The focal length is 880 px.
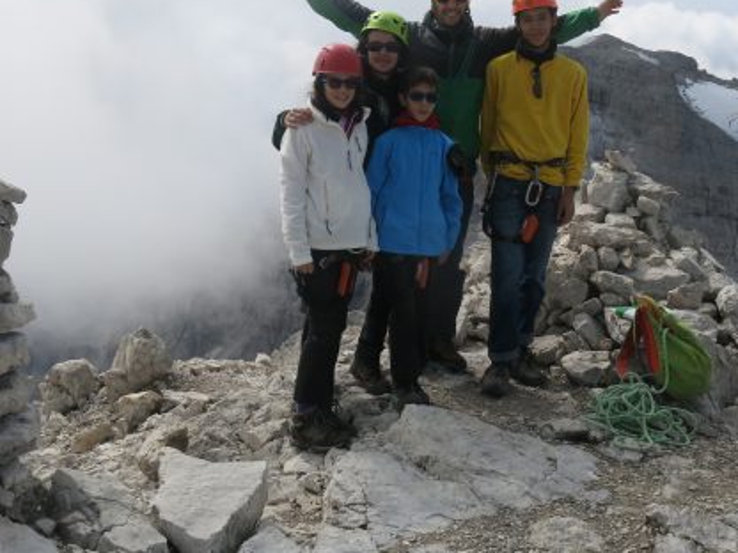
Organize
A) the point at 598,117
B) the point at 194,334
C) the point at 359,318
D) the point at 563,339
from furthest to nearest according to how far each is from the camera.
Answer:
the point at 194,334 > the point at 598,117 > the point at 359,318 > the point at 563,339

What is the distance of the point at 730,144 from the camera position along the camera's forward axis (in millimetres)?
38134

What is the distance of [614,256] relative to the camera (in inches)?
383

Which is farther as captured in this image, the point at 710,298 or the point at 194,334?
the point at 194,334

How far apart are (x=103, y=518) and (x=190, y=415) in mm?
2353

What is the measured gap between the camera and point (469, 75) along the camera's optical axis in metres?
7.13

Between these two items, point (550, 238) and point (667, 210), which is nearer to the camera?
point (550, 238)

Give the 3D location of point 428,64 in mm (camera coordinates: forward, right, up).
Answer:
(7023, 481, 1711)

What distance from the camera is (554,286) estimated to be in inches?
365

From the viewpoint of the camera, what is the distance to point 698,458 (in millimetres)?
7025

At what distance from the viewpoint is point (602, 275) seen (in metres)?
9.34

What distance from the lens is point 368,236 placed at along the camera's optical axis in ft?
21.0

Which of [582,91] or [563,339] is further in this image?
[563,339]

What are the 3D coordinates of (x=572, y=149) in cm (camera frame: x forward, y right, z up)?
(720, 169, 105)

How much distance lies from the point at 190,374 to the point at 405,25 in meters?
4.75

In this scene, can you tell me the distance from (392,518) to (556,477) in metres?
1.36

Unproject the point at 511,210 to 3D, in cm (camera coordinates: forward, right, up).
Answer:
(731, 120, 56)

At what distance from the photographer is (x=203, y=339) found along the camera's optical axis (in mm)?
45571

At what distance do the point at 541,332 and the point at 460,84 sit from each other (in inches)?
126

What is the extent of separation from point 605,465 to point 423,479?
152cm

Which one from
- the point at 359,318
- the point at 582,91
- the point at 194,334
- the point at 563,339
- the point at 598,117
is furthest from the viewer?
the point at 194,334

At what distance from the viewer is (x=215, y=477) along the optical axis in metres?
6.16

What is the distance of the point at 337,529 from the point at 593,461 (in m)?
2.19
